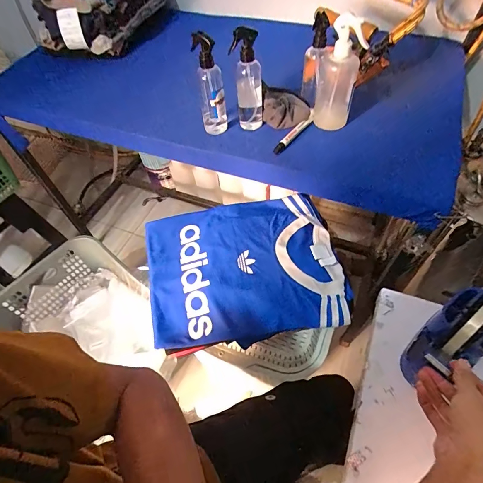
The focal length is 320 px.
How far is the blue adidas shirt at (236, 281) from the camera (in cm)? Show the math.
Edges: (148, 278), (348, 278)
Physical size across the view ≈ 38.8 cm
Apparent size = 348 − 148 = 200 px
Distance = focal length × physical size ÷ apparent size = 320 × 38.8 ÷ 200 = 62.1 cm
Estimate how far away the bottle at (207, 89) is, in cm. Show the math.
Edges: (200, 30), (218, 135)
Physical size across the view ≈ 21.5 cm
Apparent size = √((218 − 200)² + (135 − 30)²) = 107 px
Distance = focal length × physical size ÷ apparent size = 320 × 21.5 ÷ 107 = 64.3 cm
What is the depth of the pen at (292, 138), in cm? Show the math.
Edges: (273, 153), (310, 118)
Physical size across the view ≈ 10.5 cm
Apparent size = √((310 − 273)² + (153 − 118)²) = 51 px
Distance = focal length × physical size ÷ apparent size = 320 × 10.5 ÷ 51 = 65.9 cm
